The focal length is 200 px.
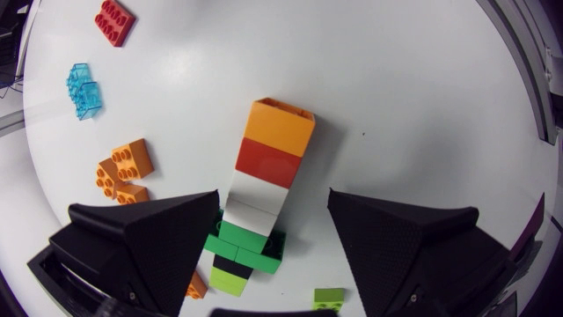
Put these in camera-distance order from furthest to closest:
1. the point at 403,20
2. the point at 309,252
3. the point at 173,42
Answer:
the point at 309,252
the point at 173,42
the point at 403,20

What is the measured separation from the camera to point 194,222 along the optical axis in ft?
0.274

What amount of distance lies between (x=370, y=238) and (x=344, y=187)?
0.067 meters

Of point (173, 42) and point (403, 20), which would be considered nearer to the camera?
point (403, 20)

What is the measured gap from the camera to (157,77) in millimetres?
132

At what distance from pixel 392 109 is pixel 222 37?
122 mm

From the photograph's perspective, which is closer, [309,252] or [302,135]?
[302,135]

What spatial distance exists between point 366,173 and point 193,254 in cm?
11.8

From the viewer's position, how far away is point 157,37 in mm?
123

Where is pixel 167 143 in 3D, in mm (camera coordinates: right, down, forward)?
(-84, 0, 146)

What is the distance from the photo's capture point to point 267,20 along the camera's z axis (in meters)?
0.110

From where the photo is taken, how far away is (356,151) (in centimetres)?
12.4

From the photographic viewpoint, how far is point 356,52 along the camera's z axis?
4.19 inches

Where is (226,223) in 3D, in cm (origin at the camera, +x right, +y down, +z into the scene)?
(-2.9, 5.1, 11.8)

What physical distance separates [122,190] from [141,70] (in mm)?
117

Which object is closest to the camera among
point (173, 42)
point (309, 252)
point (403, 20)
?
point (403, 20)

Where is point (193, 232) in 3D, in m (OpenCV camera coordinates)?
(-0.037, 0.042, 0.082)

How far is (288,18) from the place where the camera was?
0.352 feet

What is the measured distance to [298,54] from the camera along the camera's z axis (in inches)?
4.45

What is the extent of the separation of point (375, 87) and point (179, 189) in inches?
6.70

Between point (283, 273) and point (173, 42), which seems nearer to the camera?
point (173, 42)

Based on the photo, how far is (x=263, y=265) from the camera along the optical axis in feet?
0.412

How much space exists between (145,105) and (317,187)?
0.495ft
